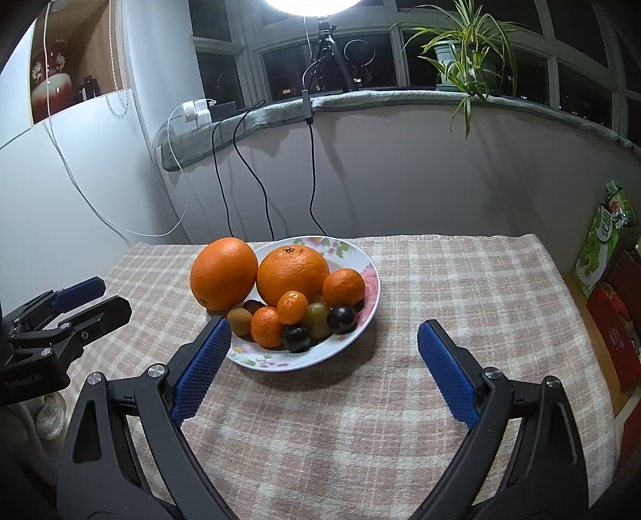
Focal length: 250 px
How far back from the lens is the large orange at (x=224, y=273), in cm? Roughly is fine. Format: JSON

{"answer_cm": 21}

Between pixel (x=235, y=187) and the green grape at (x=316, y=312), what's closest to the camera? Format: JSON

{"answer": "green grape at (x=316, y=312)"}

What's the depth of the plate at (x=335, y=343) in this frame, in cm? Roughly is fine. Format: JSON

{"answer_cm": 19}

